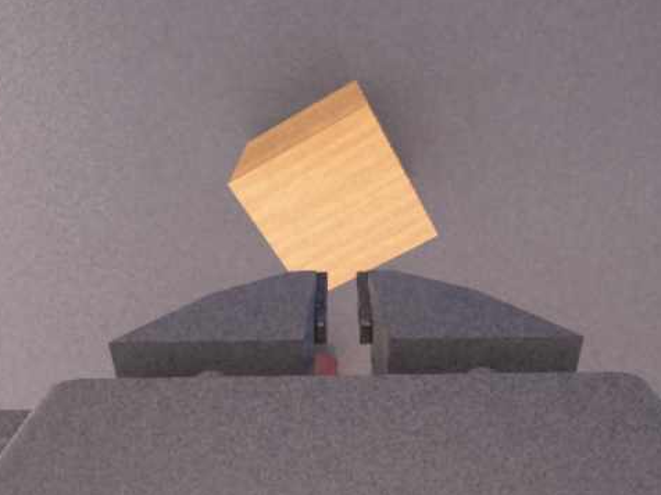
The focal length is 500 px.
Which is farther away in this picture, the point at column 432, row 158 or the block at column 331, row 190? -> point at column 432, row 158
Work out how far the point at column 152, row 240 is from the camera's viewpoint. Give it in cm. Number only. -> 21
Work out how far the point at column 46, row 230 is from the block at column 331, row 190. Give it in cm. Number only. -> 13
